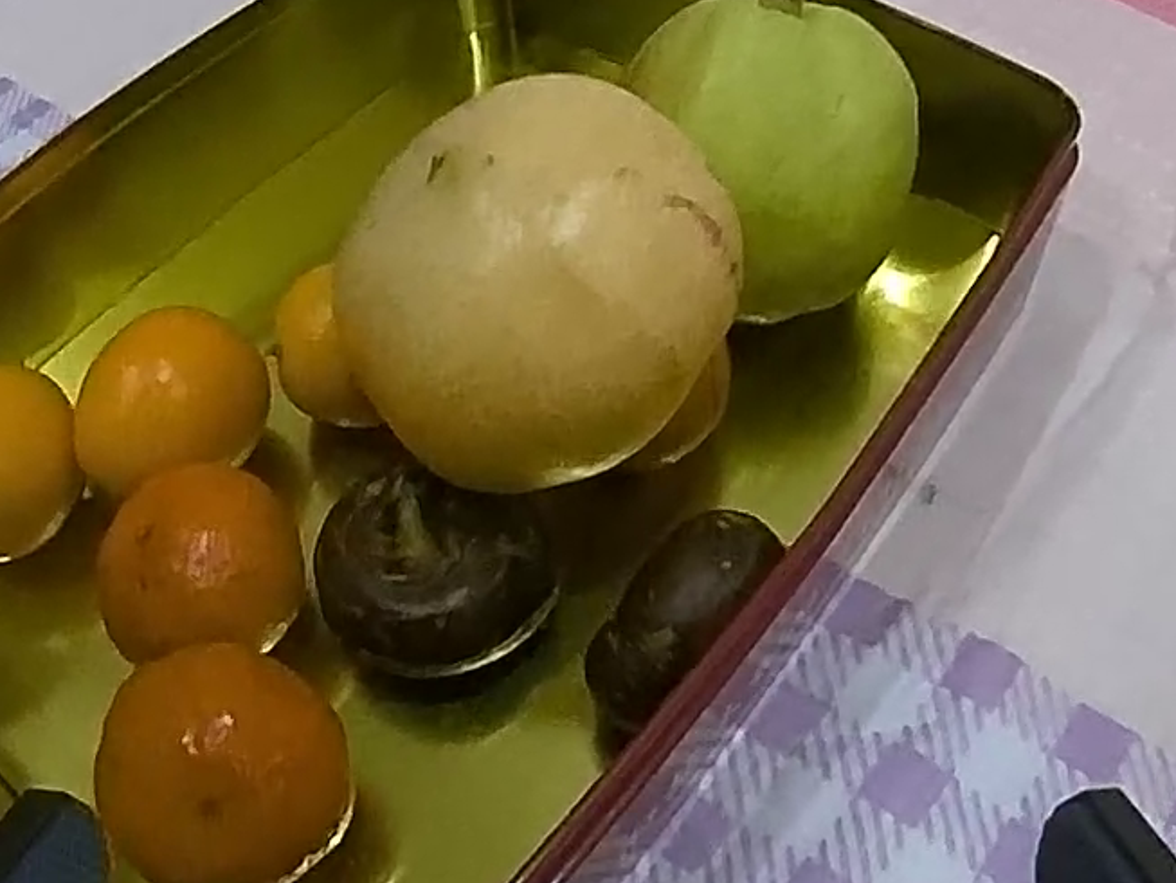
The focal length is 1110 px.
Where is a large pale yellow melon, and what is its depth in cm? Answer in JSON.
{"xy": [537, 285], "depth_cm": 15.0}
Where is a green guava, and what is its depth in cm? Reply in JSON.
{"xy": [789, 150], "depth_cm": 19.4}
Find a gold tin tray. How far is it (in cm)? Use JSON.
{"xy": [150, 159], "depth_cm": 23.6}
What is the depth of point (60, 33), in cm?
32.8
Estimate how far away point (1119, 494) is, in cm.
21.0
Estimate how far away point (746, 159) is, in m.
0.194
